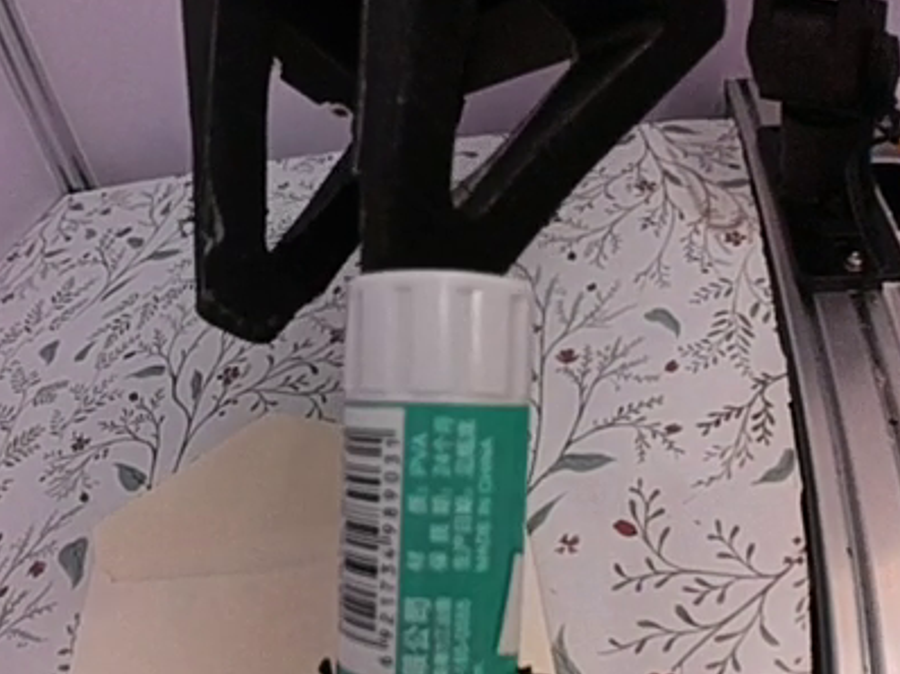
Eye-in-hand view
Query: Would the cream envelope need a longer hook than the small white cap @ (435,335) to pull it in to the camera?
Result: yes
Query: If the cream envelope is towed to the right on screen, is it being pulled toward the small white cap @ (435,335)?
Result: yes
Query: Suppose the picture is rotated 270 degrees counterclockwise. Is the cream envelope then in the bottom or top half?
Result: top
